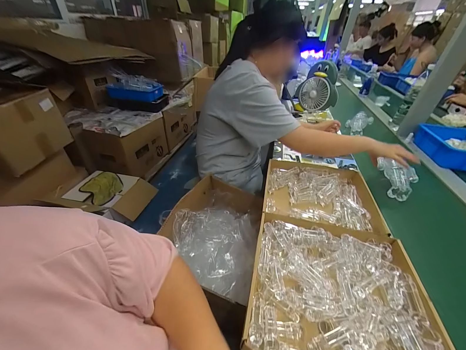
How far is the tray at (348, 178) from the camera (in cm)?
60.1
